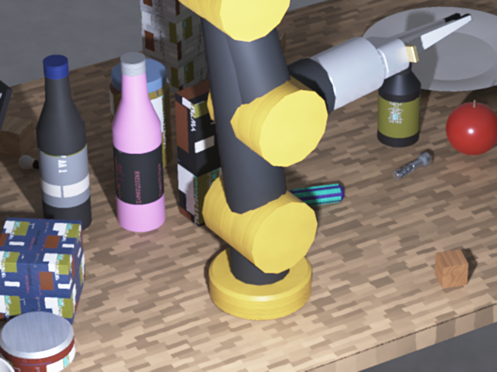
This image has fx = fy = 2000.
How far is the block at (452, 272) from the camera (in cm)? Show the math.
True size ≈ 4.2 cm
Endpoints: (449, 251), (454, 286)
Size in pixels = √((454 − 449)² + (286 − 251)²) = 35 px
Distance = focal length × true size / size in pixels = 2000 × 4.2 / 35 = 240.0 cm
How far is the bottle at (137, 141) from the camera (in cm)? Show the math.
True size ≈ 5.8 cm
Endpoints: (112, 143), (160, 140)
Size in pixels = √((160 − 112)² + (143 − 140)²) = 48 px
Distance = focal length × true size / size in pixels = 2000 × 5.8 / 48 = 241.7 cm
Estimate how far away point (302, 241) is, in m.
2.300
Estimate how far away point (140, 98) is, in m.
2.394
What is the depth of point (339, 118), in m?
2.700
